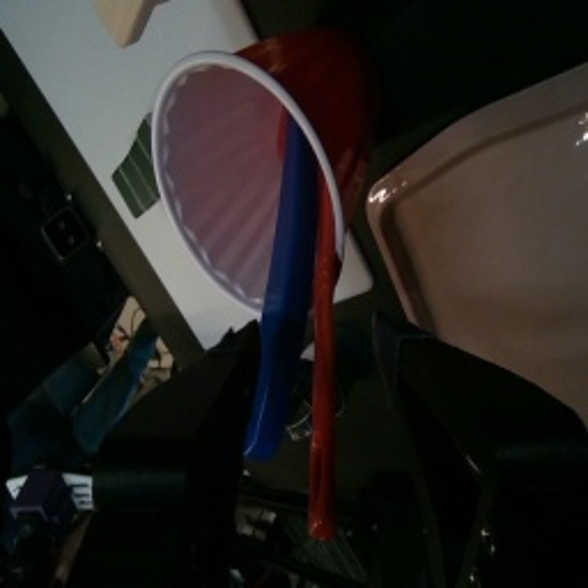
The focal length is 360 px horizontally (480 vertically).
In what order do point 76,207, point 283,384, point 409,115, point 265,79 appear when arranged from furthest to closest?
point 76,207, point 409,115, point 283,384, point 265,79

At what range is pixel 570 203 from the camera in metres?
0.187

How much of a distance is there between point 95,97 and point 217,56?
0.281 metres

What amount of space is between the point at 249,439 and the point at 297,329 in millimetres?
41

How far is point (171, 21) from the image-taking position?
26.0 cm

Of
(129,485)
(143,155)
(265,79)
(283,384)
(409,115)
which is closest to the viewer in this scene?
(129,485)

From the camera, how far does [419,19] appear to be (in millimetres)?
186

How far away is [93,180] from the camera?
1.386 feet

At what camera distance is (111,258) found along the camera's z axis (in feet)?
1.618

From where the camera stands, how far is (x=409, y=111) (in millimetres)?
210

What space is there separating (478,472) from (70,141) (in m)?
0.475

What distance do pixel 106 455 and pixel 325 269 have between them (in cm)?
9.1

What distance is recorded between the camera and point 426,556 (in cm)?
35.7

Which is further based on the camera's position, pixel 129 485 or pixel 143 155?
pixel 143 155

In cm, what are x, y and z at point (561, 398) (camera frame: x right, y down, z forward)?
(18.0, 5.2, 24.1)

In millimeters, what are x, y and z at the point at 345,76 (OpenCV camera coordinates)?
(23, -77, 169)

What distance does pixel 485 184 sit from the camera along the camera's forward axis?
205 mm

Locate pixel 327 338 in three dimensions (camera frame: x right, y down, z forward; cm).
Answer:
(1.1, 1.2, 13.1)

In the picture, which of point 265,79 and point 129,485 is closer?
point 129,485

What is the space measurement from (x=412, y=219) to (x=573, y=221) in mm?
87

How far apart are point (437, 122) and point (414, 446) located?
150 millimetres

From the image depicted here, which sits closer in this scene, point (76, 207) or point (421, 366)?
point (421, 366)

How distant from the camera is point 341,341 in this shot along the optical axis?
0.332 meters
